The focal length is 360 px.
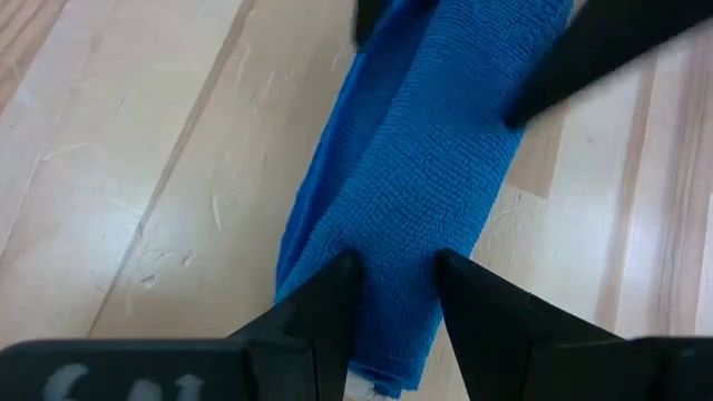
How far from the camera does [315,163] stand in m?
0.12

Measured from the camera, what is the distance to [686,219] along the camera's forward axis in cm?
17.4

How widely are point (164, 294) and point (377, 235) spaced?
76 millimetres

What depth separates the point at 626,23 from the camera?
82 millimetres

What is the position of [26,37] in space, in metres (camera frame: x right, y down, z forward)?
(-0.113, -0.057, 0.121)

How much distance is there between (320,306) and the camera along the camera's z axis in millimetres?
69

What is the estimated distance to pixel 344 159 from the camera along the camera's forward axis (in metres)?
0.12

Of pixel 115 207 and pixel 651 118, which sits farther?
pixel 651 118

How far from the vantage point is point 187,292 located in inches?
4.79

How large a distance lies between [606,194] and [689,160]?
2.23 inches

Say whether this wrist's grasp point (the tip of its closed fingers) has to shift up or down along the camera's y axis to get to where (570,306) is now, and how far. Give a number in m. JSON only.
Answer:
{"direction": "down", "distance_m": 0.025}

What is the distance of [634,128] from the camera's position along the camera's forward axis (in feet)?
0.57

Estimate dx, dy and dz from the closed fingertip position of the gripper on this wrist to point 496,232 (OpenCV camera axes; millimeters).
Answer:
(47, -7, 41)

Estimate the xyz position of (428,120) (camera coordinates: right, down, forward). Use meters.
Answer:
(0.021, -0.025, 0.109)

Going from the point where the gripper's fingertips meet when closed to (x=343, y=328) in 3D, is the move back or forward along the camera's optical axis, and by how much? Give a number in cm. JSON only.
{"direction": "back", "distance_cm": 2.8}

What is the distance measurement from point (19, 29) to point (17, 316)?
0.10m

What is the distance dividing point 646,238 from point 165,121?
0.21 meters

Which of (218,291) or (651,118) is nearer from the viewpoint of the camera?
(218,291)

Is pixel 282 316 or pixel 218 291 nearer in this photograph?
pixel 282 316

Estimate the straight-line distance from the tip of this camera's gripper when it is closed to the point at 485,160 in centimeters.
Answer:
4.3

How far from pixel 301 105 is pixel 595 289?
5.81 inches

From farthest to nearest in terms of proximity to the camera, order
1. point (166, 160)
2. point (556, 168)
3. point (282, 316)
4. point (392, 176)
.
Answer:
point (556, 168)
point (166, 160)
point (392, 176)
point (282, 316)

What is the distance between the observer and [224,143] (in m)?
0.13

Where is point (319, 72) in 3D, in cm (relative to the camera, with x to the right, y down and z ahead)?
(-1.6, -5.2, 14.3)

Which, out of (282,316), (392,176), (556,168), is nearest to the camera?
(282,316)

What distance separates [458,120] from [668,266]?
140 millimetres

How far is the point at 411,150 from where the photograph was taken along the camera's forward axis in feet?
0.35
